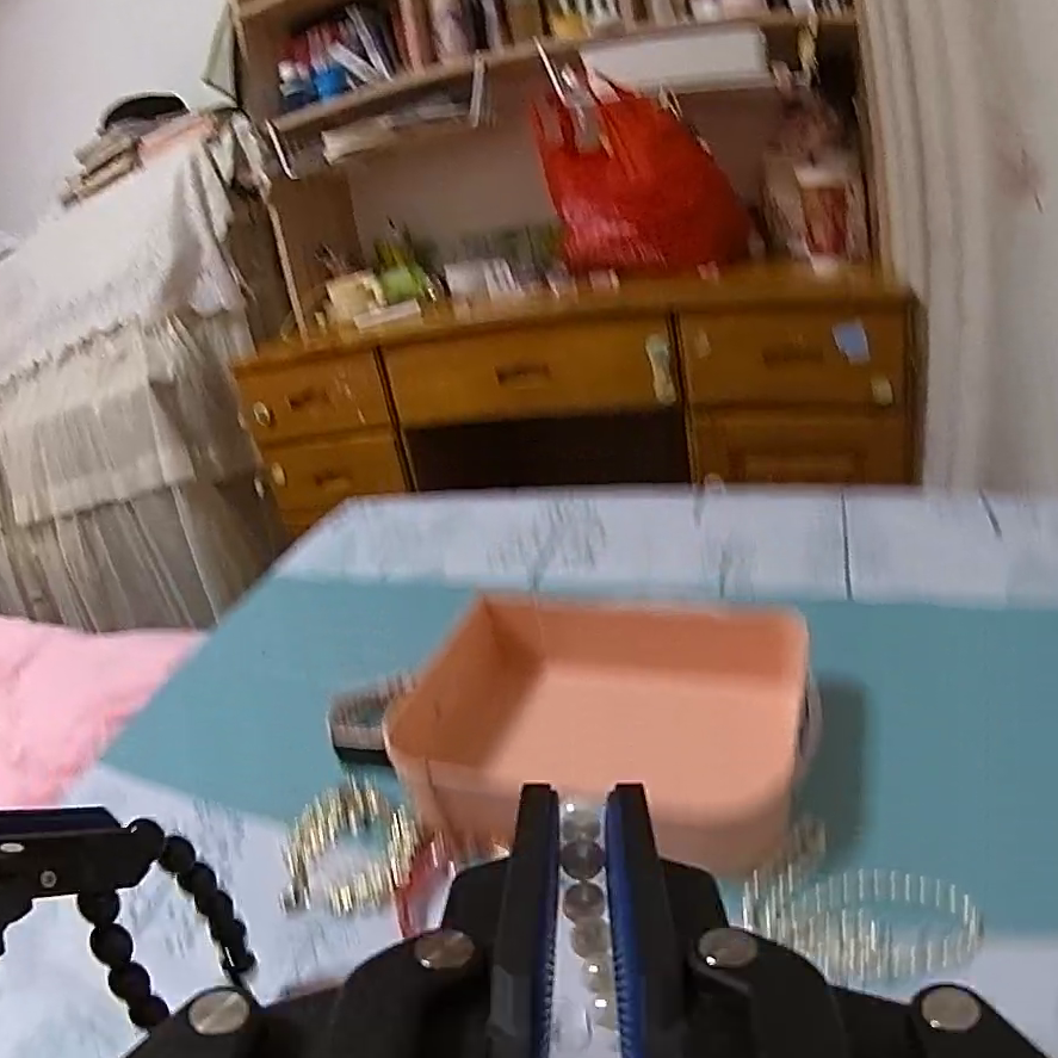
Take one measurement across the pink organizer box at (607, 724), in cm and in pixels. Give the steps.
Physical size ≈ 18.6 cm
Endpoints: (399, 699), (796, 747)
Size in pixels = √((796 − 399)² + (747 − 699)²) = 400 px
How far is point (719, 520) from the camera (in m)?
0.523
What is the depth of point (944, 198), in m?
0.675
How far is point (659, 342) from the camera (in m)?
1.010
